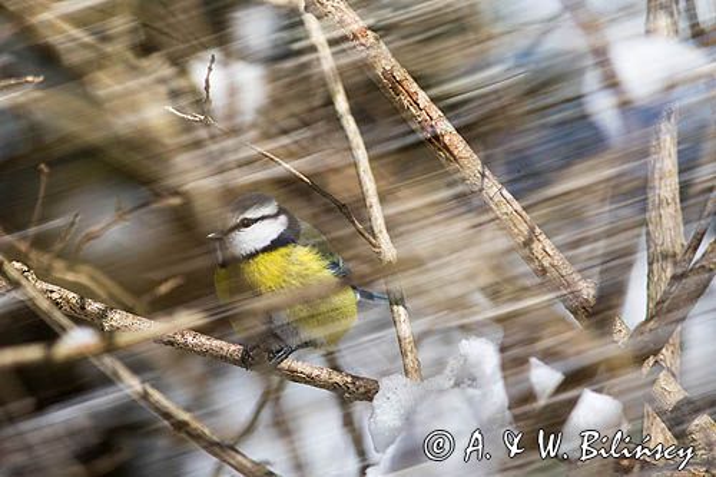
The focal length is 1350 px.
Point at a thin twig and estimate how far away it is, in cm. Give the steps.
Position in the image: (367, 194)
Endpoints: (310, 13), (418, 380)
Size in the image = √((418 − 310)² + (380 − 13)²) = 383 px
True size ≈ 14.5 cm
Depth = focal length × true size / size in the image = 1350 × 14.5 / 383 = 51.1 cm
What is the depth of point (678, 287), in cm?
45.5
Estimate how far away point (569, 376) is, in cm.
46.3
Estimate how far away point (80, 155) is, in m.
0.647
